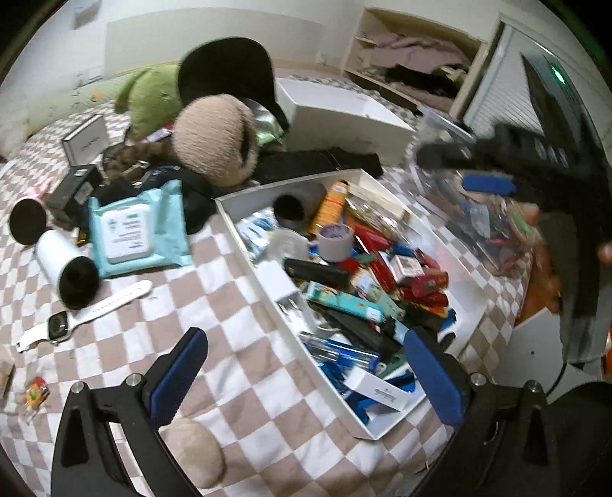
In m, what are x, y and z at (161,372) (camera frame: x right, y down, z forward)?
(-0.054, 0.042, 0.070)

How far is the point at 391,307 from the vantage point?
0.817 feet

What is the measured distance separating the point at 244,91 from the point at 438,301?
18.34 inches

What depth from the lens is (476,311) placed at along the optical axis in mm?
282

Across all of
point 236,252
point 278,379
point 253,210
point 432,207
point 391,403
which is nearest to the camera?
point 391,403

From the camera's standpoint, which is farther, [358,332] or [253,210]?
[253,210]

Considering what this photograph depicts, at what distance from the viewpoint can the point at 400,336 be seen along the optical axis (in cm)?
21.9

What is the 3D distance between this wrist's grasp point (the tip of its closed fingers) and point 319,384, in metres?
0.102

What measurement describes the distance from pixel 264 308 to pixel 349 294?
0.093 metres

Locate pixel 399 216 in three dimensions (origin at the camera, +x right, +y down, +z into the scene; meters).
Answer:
(0.145, -0.070, 0.334)

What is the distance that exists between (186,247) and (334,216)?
0.201m

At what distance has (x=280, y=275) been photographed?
0.255 metres

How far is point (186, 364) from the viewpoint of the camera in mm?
85

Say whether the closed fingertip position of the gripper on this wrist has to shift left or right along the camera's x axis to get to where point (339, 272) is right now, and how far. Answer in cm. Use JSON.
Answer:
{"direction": "right", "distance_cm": 3.6}

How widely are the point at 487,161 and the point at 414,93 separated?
4.472 feet

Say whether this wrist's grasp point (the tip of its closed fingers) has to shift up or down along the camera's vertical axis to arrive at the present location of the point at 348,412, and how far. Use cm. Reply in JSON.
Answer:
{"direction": "down", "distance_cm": 9.0}

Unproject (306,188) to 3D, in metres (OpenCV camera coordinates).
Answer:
(0.003, -0.100, 0.309)

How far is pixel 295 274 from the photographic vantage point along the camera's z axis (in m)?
0.258

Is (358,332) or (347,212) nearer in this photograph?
(358,332)

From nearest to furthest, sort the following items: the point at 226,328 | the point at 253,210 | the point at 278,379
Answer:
the point at 278,379 → the point at 226,328 → the point at 253,210

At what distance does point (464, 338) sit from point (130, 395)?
0.316 meters

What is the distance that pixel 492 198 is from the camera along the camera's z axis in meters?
0.339

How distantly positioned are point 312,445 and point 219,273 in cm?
21.4

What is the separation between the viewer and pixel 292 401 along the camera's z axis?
19.7cm

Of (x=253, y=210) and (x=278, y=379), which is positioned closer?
(x=278, y=379)

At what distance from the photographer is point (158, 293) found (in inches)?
9.10

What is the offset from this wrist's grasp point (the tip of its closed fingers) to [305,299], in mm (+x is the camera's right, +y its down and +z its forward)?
(2, 3, 111)
